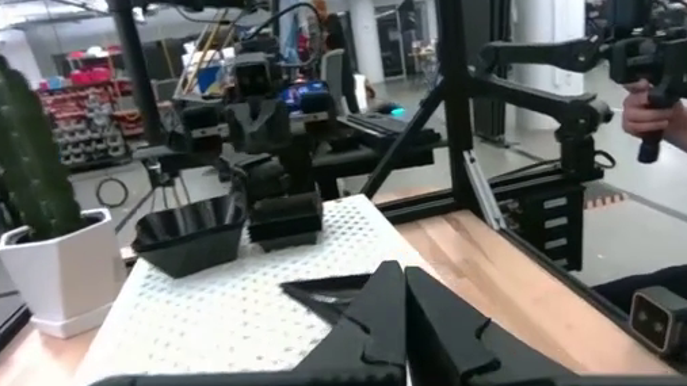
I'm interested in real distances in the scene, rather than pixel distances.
point-to-point distance the spot at pixel (86,67)–the spot at pixel (182,276)	498.7 cm
which nearer the spot at pixel (259,359) or the teardrop plate located at (325,286)	The spot at pixel (259,359)
the spot at pixel (86,67) distance to camera	452.1 cm
the spot at pixel (115,285) depth (from camera)	64.2 cm
the spot at pixel (587,337) camera range	42.3 cm
more distant of the spot at pixel (250,264) / the spot at pixel (655,220)	The spot at pixel (655,220)
the spot at pixel (182,276) depth	36.5 cm
3D distance between the teardrop plate located at (325,286) and the spot at pixel (115,285)	45.9 cm
